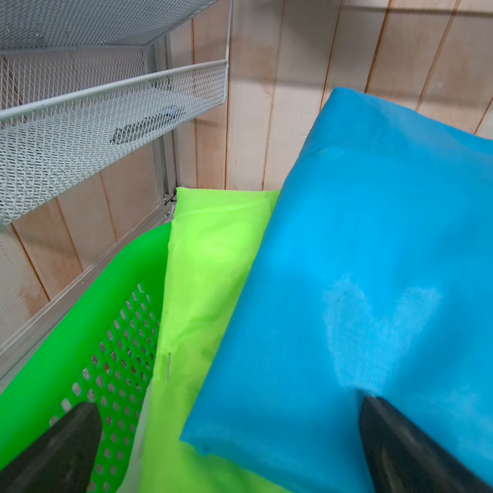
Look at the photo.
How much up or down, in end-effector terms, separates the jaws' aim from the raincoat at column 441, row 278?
3.2cm up
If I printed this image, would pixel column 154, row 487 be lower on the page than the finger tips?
yes
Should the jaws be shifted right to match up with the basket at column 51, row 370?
no
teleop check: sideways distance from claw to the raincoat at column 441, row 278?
7.9cm to the right
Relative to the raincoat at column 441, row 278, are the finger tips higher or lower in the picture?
lower
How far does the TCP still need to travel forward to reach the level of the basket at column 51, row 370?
1.9cm
